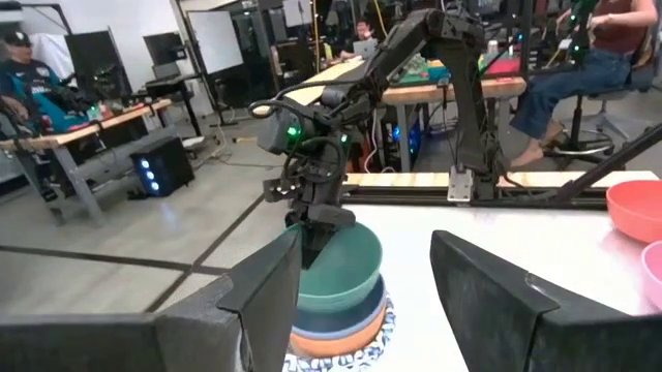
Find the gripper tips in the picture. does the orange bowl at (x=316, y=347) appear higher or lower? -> lower
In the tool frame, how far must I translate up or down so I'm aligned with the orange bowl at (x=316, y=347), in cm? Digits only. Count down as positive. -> +28.9
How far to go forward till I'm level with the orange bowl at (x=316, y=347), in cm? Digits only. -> 24.2
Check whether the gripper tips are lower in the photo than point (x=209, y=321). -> no
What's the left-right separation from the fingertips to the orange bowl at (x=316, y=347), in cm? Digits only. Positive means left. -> +3.5
